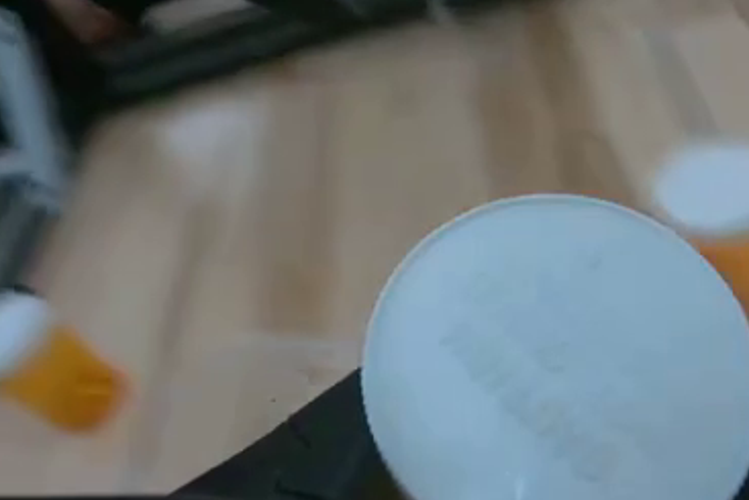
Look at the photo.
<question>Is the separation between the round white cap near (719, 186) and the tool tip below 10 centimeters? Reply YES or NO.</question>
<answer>NO</answer>
